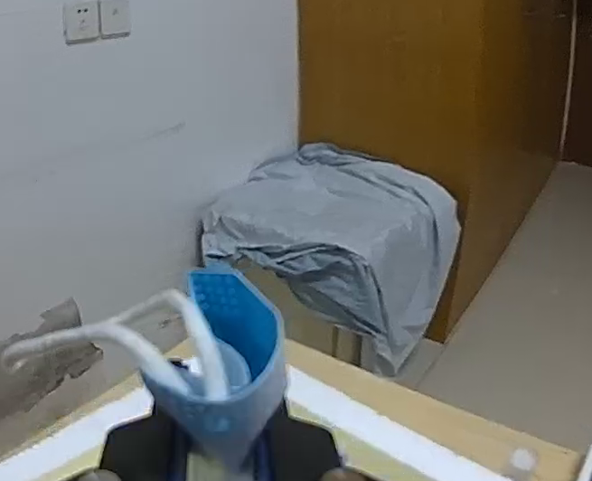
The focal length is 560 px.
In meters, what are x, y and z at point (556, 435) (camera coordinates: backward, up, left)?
(-1.382, -0.542, -0.753)

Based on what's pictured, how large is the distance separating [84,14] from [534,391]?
1582 millimetres

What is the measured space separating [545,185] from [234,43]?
239.2cm

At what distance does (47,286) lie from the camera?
1.115 metres

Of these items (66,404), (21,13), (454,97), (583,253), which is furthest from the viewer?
(583,253)

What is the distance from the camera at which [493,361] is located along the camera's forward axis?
5.535ft

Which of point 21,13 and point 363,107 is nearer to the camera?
point 21,13

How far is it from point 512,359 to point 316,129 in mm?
982

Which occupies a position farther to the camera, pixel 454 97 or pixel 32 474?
pixel 454 97

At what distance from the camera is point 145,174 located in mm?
1279

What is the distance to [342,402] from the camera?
23.5cm

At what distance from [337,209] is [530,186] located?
1530mm

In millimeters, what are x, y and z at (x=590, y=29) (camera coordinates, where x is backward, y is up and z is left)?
(-3168, 1386, -2035)

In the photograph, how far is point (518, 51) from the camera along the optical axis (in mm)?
1767

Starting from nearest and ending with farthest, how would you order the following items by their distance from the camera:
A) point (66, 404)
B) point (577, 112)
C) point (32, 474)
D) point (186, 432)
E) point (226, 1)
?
point (186, 432), point (32, 474), point (66, 404), point (226, 1), point (577, 112)

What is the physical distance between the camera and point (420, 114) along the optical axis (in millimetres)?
1534

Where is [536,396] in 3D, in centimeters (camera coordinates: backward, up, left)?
(-152.8, -46.6, -74.2)

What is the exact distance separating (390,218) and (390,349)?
33.7 cm

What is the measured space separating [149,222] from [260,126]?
0.478 meters

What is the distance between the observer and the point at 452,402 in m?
1.515

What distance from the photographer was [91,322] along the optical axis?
1.249 metres

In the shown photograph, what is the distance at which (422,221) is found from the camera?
1.431 m

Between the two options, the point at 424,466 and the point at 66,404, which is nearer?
the point at 424,466
